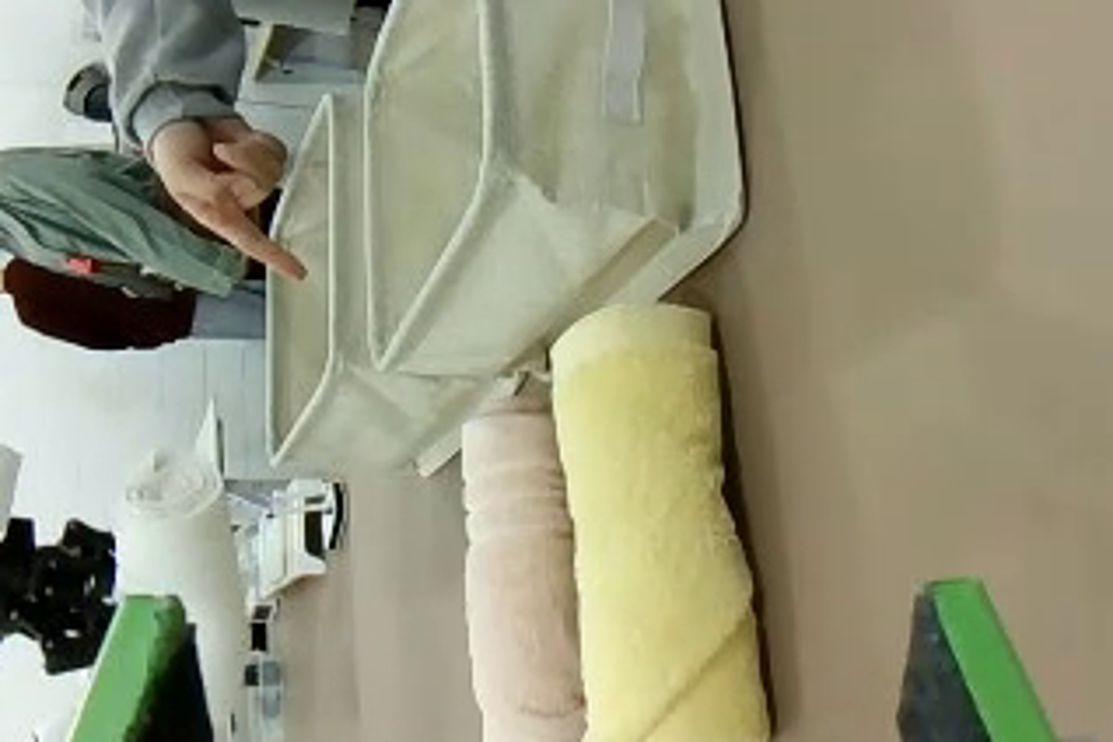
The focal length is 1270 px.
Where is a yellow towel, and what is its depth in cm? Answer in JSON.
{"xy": [670, 642], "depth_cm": 53.0}
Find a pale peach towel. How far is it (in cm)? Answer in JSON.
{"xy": [523, 642], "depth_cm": 68.3}
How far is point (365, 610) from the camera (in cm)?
128.0
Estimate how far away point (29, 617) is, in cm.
79.9
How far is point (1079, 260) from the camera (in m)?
0.390
